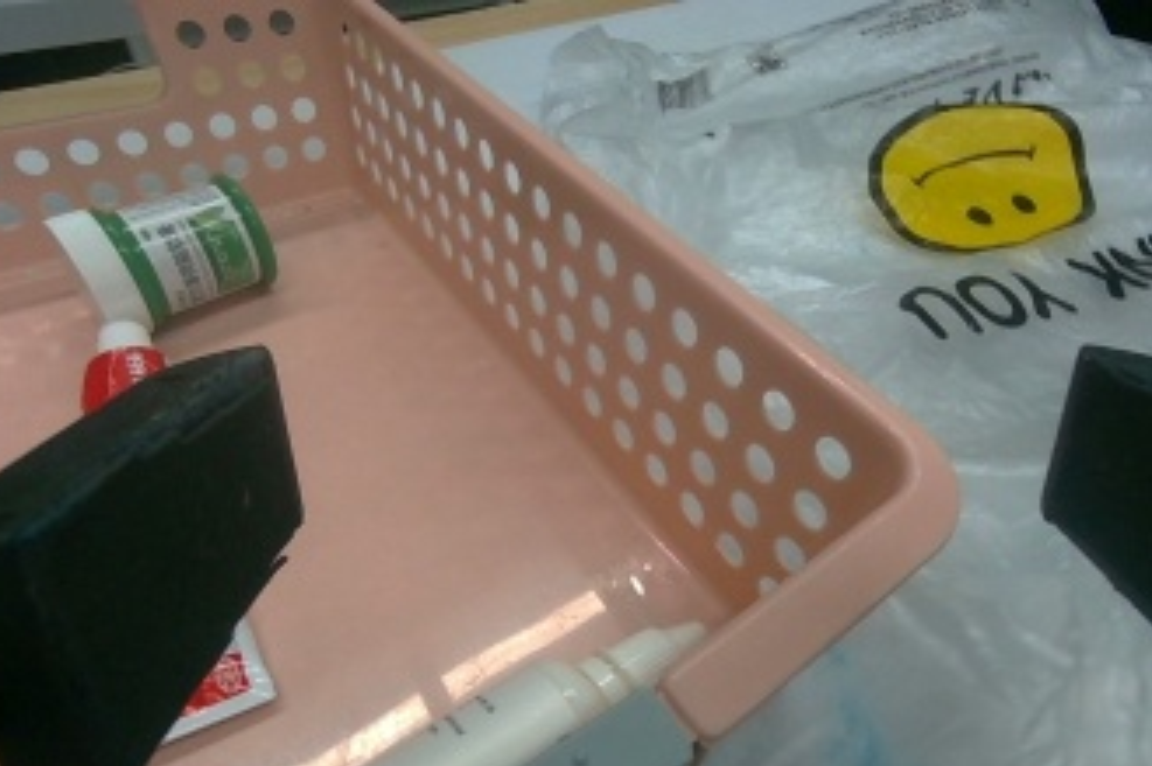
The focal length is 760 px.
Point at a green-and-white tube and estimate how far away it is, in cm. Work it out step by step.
Position in the image: (169, 253)
Endpoints: (84, 287), (257, 210)
Span in pixels = sqrt((257 - 84)**2 + (287 - 210)**2) = 189 px
Physical span ~ 5.4 cm
Distance = focal length * physical span / span in pixels = 760 * 5.4 / 189 = 21.7 cm
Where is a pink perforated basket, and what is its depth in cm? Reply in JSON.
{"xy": [803, 459], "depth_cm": 15.1}
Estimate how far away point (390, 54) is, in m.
0.245
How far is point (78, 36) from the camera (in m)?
0.241
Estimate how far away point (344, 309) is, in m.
0.266
